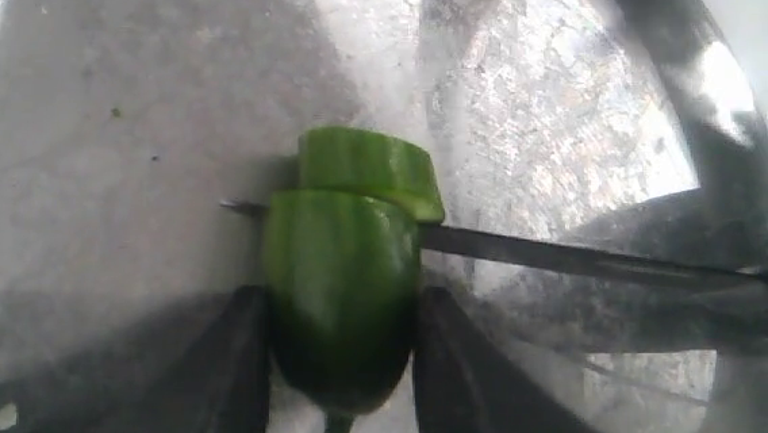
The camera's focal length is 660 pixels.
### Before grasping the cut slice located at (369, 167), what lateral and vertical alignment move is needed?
right: 0.00 m, up: 0.03 m

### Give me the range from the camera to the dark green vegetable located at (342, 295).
roughly 0.11 m

